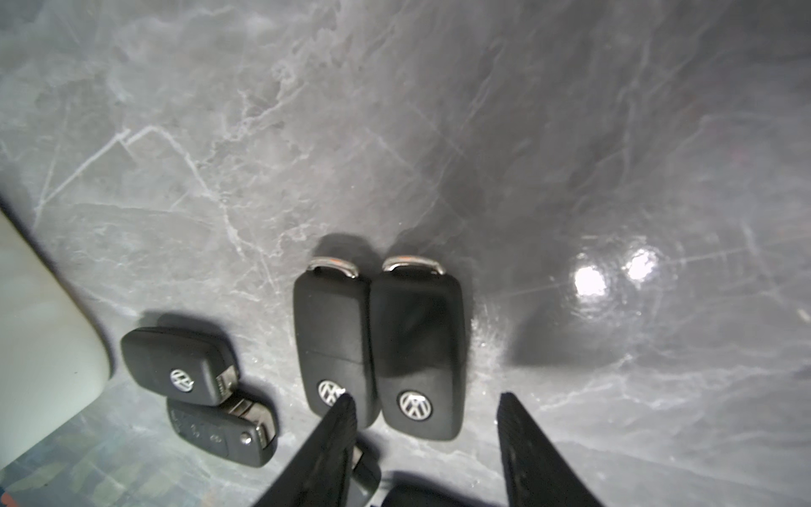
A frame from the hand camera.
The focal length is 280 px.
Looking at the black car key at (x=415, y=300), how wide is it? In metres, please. 0.033
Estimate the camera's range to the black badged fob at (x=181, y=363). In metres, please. 0.137
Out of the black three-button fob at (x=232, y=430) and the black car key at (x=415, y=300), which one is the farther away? black three-button fob
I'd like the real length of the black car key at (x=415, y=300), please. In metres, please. 0.064
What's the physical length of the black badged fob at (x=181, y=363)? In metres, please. 0.065
